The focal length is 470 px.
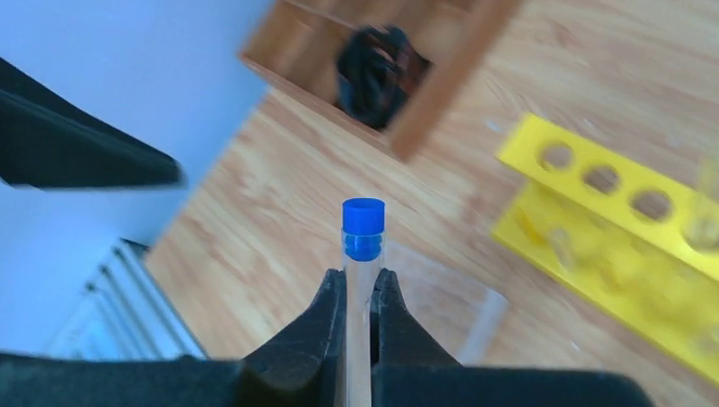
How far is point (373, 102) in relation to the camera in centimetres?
44.1

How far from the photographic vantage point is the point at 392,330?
93mm

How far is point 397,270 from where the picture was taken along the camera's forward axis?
0.415 metres

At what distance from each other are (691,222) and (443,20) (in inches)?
13.23

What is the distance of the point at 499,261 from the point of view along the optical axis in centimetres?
37.8

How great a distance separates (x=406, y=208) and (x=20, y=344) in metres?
0.545

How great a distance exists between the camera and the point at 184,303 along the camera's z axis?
1.763 feet

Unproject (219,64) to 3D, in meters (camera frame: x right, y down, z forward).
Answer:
(-0.173, -0.172, 0.594)

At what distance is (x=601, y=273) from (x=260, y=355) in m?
0.312

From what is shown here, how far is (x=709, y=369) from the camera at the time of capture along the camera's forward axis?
275mm

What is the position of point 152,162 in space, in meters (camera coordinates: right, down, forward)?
(-0.082, -0.016, 0.191)

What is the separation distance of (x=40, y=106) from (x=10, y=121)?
0.013 metres

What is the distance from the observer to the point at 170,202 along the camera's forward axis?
0.656 m

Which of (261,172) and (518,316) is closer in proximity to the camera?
(518,316)

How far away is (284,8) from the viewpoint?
0.579m

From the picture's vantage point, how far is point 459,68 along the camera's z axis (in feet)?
1.446

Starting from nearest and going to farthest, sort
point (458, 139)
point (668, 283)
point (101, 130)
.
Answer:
1. point (101, 130)
2. point (668, 283)
3. point (458, 139)

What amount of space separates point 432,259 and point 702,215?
8.28 inches

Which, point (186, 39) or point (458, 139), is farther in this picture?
point (186, 39)

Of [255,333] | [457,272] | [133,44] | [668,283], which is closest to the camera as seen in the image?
[668,283]

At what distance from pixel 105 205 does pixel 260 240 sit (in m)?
0.227

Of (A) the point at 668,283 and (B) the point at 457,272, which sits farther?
(B) the point at 457,272

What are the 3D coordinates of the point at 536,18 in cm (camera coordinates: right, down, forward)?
(17.0, -17.7, 44.3)
